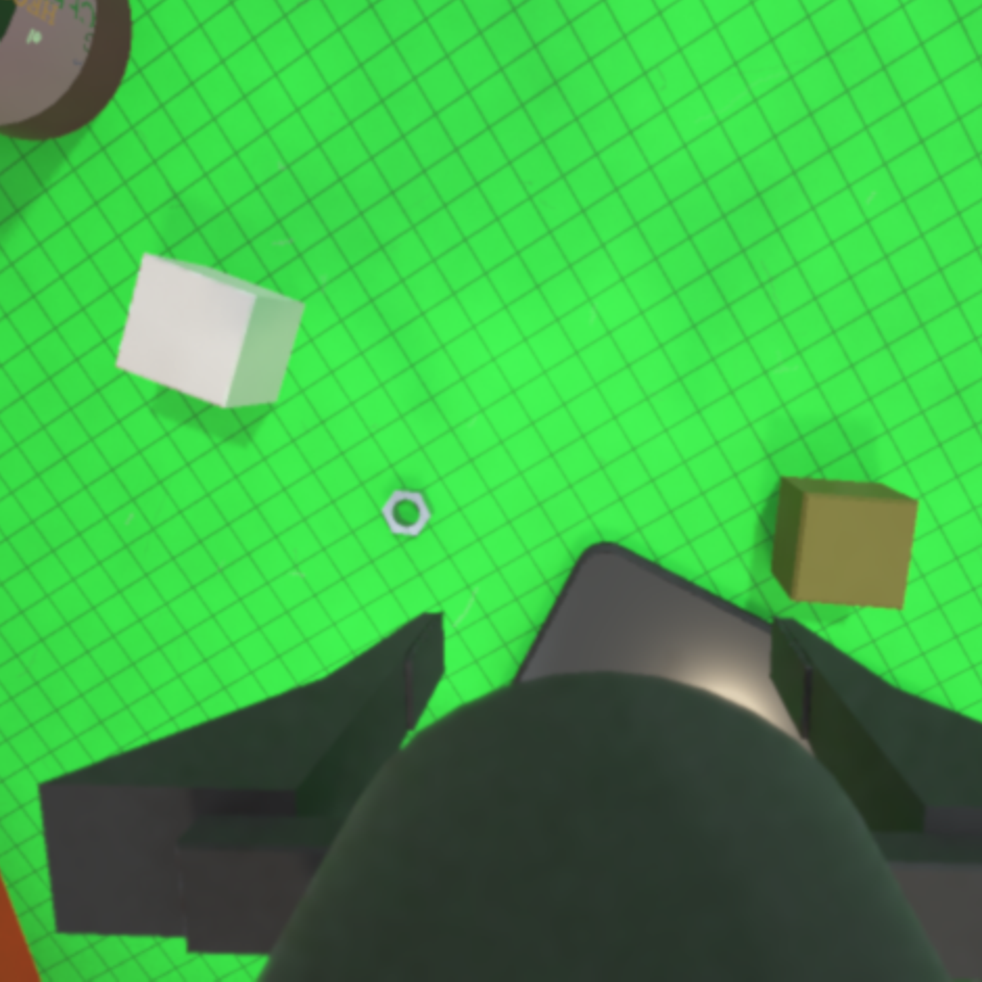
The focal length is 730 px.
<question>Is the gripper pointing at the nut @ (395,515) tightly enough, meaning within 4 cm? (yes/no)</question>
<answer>no</answer>
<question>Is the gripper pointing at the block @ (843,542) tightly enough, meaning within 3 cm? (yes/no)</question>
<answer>no</answer>
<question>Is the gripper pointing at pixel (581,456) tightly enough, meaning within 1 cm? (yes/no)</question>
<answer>no</answer>
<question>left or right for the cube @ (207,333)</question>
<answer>left</answer>
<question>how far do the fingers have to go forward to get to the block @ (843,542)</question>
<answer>roughly 4.2 cm</answer>
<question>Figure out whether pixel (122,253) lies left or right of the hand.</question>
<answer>left</answer>
